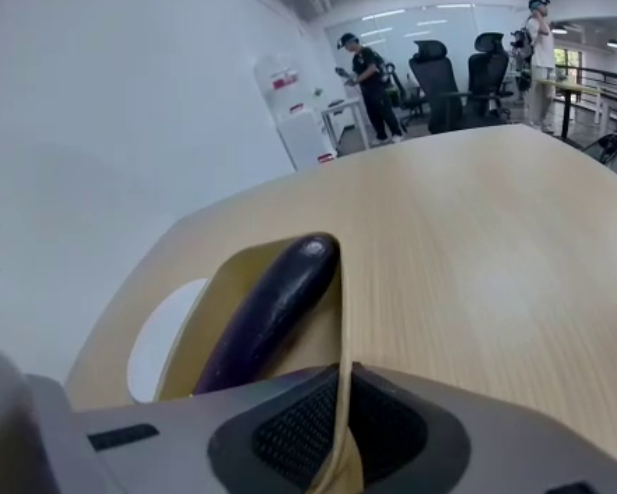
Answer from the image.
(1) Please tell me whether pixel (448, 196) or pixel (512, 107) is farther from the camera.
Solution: Pixel (512, 107).
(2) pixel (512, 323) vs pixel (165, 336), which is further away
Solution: Pixel (165, 336).
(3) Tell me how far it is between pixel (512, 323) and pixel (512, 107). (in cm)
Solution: 481.7 cm.
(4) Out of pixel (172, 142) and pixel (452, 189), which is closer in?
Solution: Pixel (452, 189).
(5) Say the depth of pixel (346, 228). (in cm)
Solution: 22.7 cm.
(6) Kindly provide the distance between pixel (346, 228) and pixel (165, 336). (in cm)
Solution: 23.5 cm.
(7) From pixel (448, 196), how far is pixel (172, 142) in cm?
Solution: 86.3 cm.
